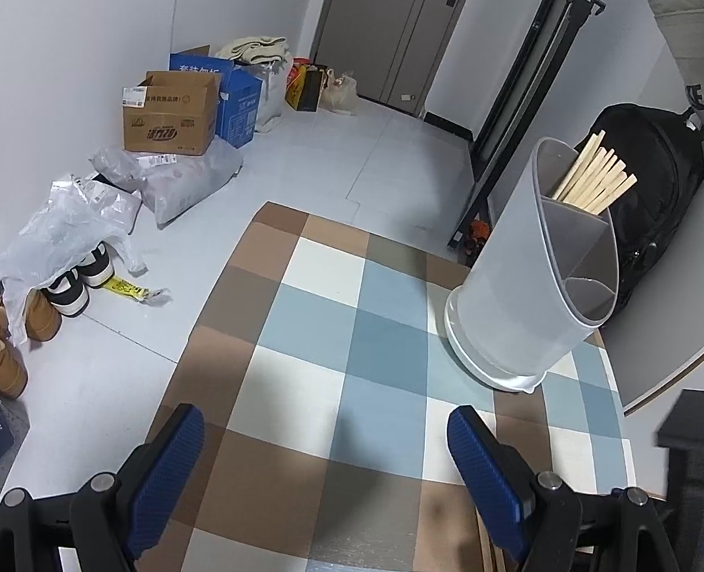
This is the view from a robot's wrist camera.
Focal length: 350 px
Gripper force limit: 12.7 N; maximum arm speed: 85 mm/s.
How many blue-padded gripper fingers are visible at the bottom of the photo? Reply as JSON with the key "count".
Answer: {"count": 2}
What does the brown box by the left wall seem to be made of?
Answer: Cardboard.
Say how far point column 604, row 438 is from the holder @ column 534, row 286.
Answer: roughly 8.5 inches
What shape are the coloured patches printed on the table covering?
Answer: They are squares and rectangles arranged in a checked pattern.
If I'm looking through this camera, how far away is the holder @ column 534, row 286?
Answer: roughly 7.8 inches
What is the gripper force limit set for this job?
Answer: 12.7 N
